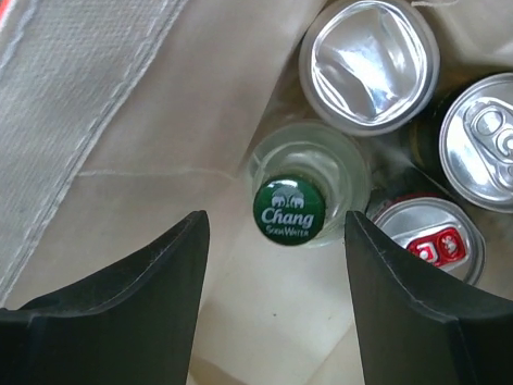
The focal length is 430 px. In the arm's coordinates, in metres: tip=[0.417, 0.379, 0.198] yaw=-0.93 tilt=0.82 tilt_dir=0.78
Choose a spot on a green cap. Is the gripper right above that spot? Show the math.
Green cap: at (287, 205)
Where the gripper would land: (277, 217)
Error right in the image ~ 0.004 m
Error up in the image ~ 0.005 m
Image right, in the arm's axes = (cos(yaw), sin(yaw)) = (cos(-0.93), sin(-0.93)) = (0.598, -0.802)
Image up, in the arm's axes = (-sin(yaw), cos(yaw)) = (0.802, 0.598)
Move = error right * image right + error up * image up = 0.004 * (0.598, -0.802) + 0.005 * (0.802, 0.598) = (0.006, 0.000) m
Target = tip + move = (0.417, 0.379) + (0.006, 0.000) = (0.423, 0.379) m
Length of the move = sqrt(0.006**2 + 0.000**2) = 0.006 m
Lined up (within 0.02 m)? 0.006 < 0.02, so yes
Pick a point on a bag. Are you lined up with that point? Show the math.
Bag: at (152, 23)
Where the gripper would land: (277, 217)
Error right in the image ~ -0.014 m
Error up in the image ~ 0.053 m
Image right, in the arm's axes = (cos(yaw), sin(yaw)) = (cos(-0.93), sin(-0.93)) = (0.598, -0.802)
Image up, in the arm's axes = (-sin(yaw), cos(yaw)) = (0.802, 0.598)
Move = error right * image right + error up * image up = -0.014 * (0.598, -0.802) + 0.053 * (0.802, 0.598) = (0.034, 0.043) m
Target = tip + move = (0.417, 0.379) + (0.034, 0.043) = (0.451, 0.422) m
Length of the move = sqrt(0.034**2 + 0.043**2) = 0.055 m
Lined up (within 0.02 m)? 0.055 >= 0.02, so no
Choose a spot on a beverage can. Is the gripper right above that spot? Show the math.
Beverage can: at (370, 50)
Where the gripper would land: (277, 217)
Error right in the image ~ 0.033 m
Error up in the image ~ 0.061 m
Image right, in the arm's axes = (cos(yaw), sin(yaw)) = (cos(-0.93), sin(-0.93)) = (0.598, -0.802)
Image up, in the arm's axes = (-sin(yaw), cos(yaw)) = (0.802, 0.598)
Move = error right * image right + error up * image up = 0.033 * (0.598, -0.802) + 0.061 * (0.802, 0.598) = (0.069, 0.010) m
Target = tip + move = (0.417, 0.379) + (0.069, 0.010) = (0.486, 0.389) m
Length of the move = sqrt(0.069**2 + 0.010**2) = 0.070 m
Lined up (within 0.02 m)? 0.070 >= 0.02, so no
